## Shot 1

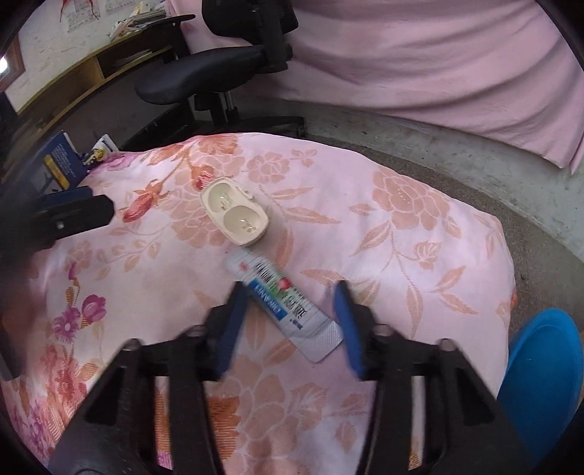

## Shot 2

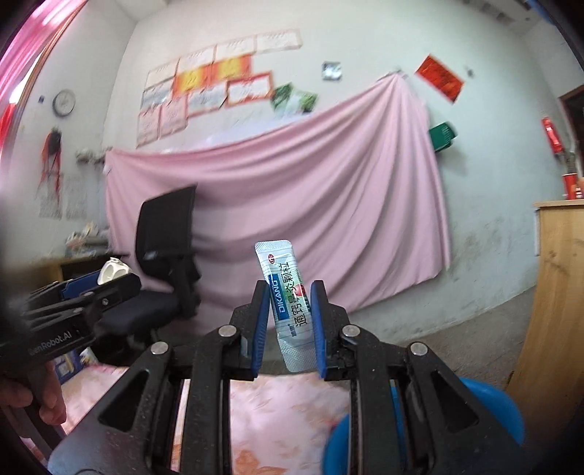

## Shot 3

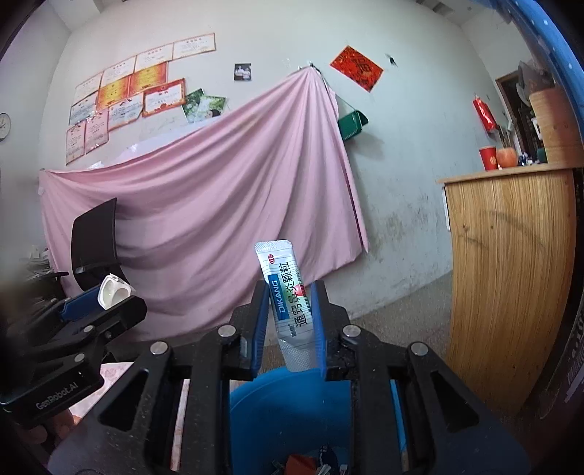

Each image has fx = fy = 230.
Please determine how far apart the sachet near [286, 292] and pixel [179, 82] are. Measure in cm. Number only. 142.2
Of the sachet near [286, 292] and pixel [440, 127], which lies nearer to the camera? sachet near [286, 292]
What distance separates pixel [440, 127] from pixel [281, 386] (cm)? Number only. 195.5
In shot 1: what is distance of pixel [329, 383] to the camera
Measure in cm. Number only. 8.7
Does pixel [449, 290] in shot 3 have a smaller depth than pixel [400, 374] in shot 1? Nope.
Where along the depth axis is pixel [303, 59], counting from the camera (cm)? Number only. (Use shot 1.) 66.6
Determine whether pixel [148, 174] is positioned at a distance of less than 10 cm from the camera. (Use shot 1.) Nope.
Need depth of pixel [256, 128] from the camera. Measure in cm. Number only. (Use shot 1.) 86.5
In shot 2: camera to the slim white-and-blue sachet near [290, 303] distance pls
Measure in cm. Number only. 12.0
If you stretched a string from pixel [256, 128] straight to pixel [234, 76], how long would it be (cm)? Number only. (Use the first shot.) 42.2
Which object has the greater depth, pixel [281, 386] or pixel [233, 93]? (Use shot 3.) pixel [233, 93]
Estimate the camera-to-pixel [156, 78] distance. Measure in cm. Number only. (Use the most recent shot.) 96.1
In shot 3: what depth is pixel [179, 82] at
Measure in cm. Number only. 99.7
